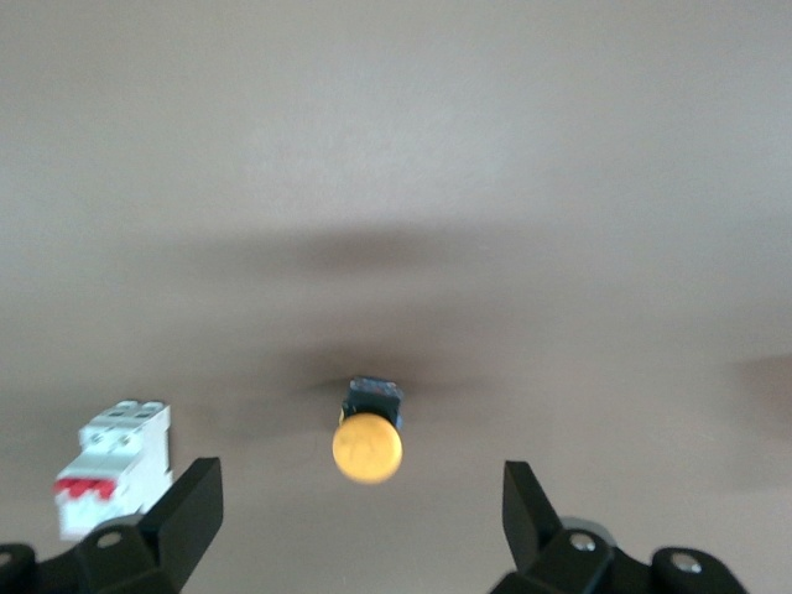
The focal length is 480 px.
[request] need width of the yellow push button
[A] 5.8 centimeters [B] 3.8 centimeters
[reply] [B] 3.8 centimeters
